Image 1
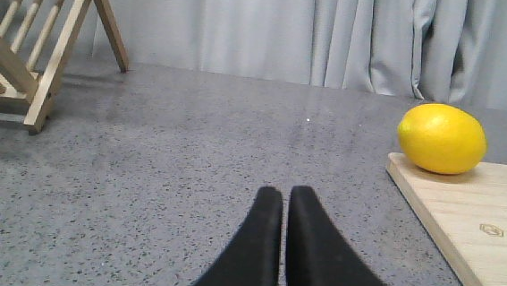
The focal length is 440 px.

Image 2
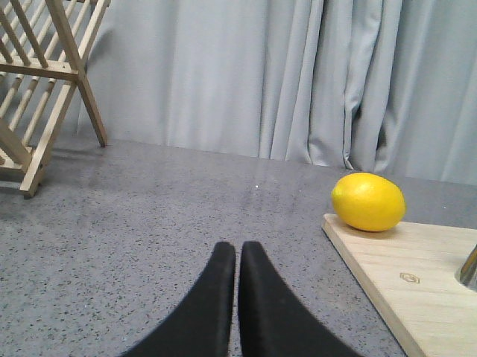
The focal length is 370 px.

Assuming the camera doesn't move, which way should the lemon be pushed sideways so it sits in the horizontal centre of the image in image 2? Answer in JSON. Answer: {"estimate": "left"}
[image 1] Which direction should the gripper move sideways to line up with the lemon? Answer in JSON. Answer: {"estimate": "right"}
